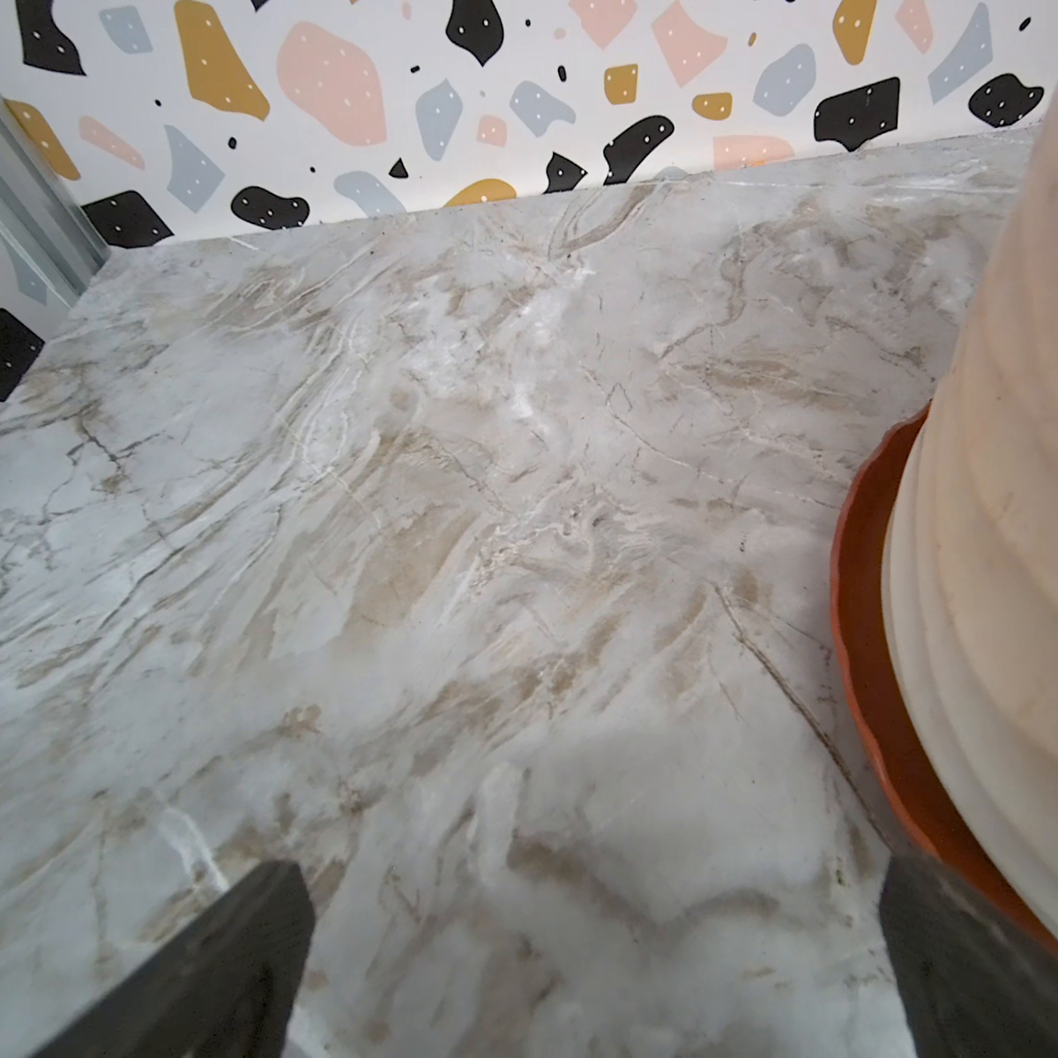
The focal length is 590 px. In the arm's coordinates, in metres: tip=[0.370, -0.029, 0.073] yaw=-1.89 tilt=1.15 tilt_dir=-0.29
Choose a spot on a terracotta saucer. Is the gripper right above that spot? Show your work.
Terracotta saucer: pixel (911, 784)
Going straight down, the gripper lands at: (618, 948)
Offset right in the image ≈ 0.072 m
Offset up in the image ≈ 0.028 m
Image right, in the arm's axes = (cos(yaw), sin(yaw)) = (cos(-1.89), sin(-1.89)) = (-0.314, -0.949)
Image up, in the arm's axes = (-sin(yaw), cos(yaw)) = (0.949, -0.314)
Move = offset right * image right + offset up * image up = 0.072 * (-0.314, -0.949) + 0.028 * (0.949, -0.314) = (0.004, -0.077) m
Target = tip + move = (0.370, -0.029) + (0.004, -0.077) = (0.374, -0.106) m
Distance to move = sqrt(0.004^2 + (-0.077)^2) = 0.077 m
Lined up (within 0.02 m)? 0.077 >= 0.02, so no
